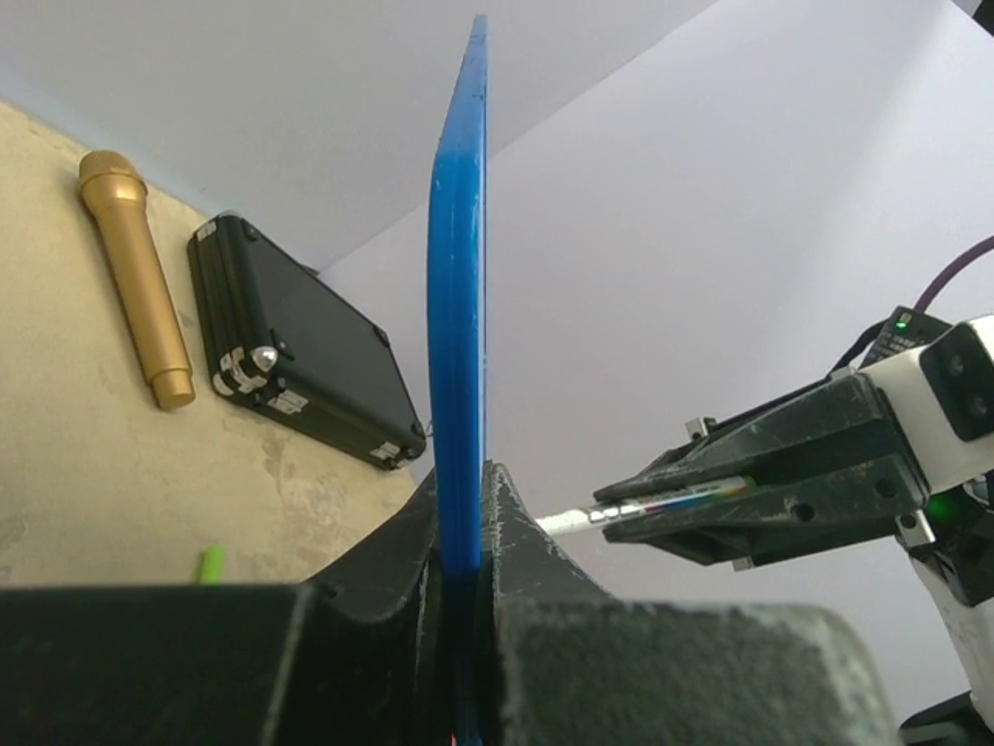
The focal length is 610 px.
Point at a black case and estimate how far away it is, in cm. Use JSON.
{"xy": [295, 356], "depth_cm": 54.9}
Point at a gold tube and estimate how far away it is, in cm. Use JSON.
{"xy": [112, 187], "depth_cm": 48.4}
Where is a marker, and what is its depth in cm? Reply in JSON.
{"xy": [598, 516], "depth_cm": 25.5}
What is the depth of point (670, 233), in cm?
84.3
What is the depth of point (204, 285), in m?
0.573
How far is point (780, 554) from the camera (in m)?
0.286
